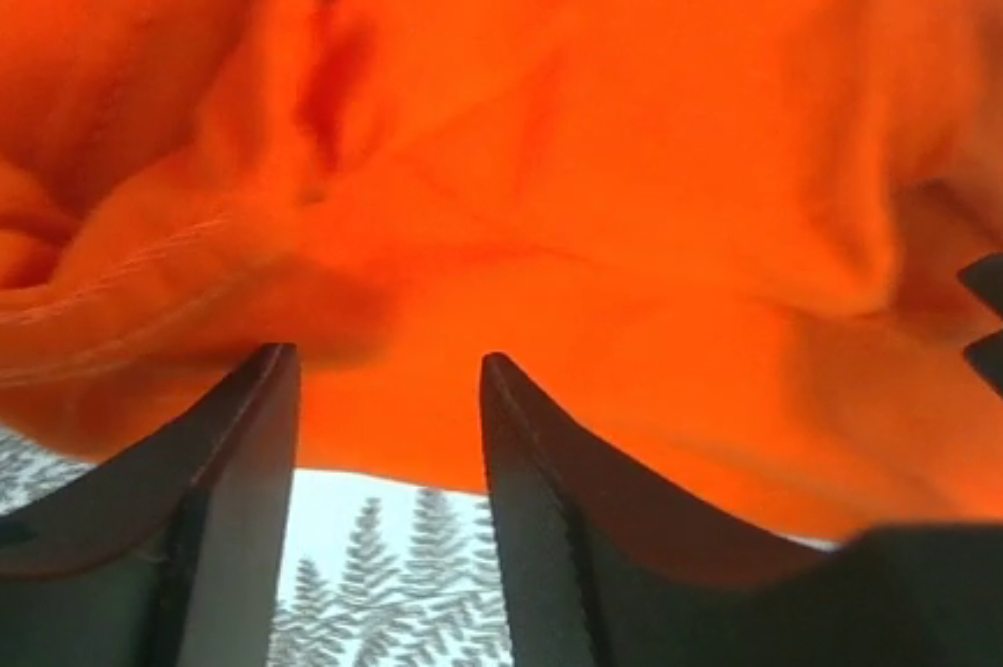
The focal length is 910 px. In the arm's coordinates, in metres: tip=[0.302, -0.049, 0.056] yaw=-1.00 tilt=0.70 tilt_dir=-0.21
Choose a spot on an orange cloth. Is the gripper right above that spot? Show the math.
Orange cloth: pixel (621, 42)
Where the gripper would land: (328, 322)
Offset right in the image ≈ 0.070 m
Offset up in the image ≈ 0.044 m
Image right, in the arm's axes = (cos(yaw), sin(yaw)) = (cos(-1.00), sin(-1.00)) = (0.540, -0.841)
Image up, in the arm's axes = (-sin(yaw), cos(yaw)) = (0.841, 0.540)
Move = offset right × image right + offset up × image up = 0.070 × (0.540, -0.841) + 0.044 × (0.841, 0.540) = (0.075, -0.035) m
Goal = tip + move = (0.302, -0.049) + (0.075, -0.035) = (0.377, -0.084) m
Distance to move = √(0.075² + (-0.035)²) = 0.083 m
Lined up (within 0.02 m)? 0.083 ≥ 0.02, so no
